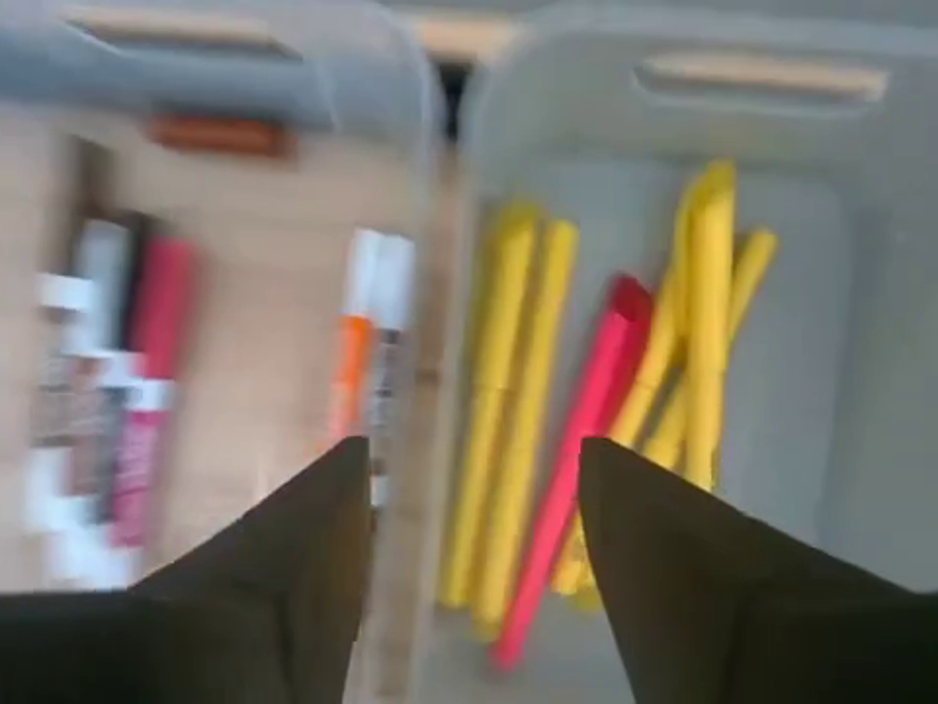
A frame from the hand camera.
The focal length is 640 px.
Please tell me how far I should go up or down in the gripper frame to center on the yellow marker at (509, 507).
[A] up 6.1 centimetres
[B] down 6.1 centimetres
B

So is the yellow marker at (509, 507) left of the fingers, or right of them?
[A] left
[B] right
B

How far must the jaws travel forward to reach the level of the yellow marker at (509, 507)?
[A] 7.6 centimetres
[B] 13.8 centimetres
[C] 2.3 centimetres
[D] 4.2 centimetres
A

